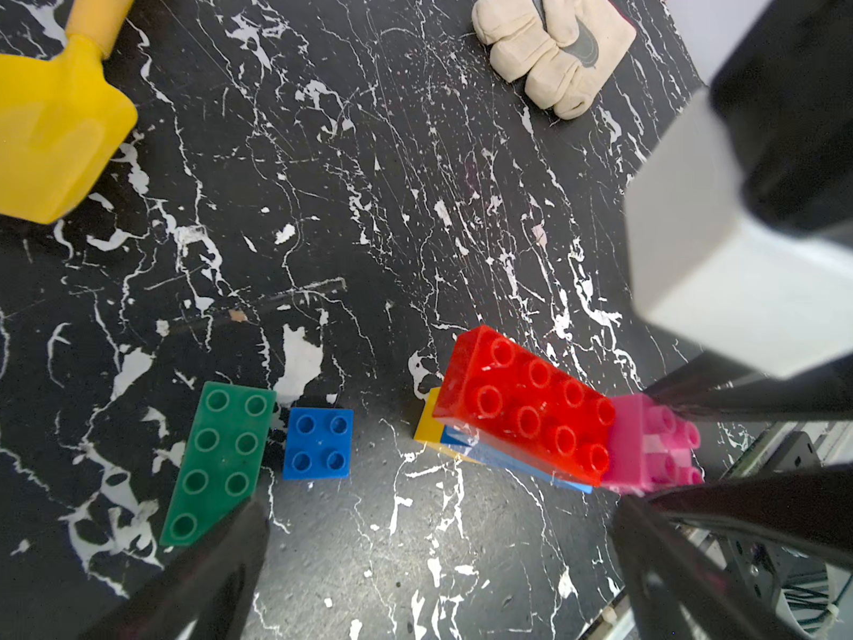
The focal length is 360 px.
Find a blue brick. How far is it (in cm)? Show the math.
Position in the image: (317, 454)
Edge pixels: (285, 442), (351, 446)
Apparent span = sqrt((351 - 285)^2 + (446 - 442)^2) = 66 px
Real span: about 3.1 cm
Distance = focal length * real span / apparent span = 360 * 3.1 / 66 = 16.9 cm
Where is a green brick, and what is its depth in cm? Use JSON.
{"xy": [217, 476], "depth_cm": 15.7}
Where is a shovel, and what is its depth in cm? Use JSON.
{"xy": [36, 121], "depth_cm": 17.1}
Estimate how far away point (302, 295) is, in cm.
21.0
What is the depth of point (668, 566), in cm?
7.6
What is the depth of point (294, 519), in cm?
18.3
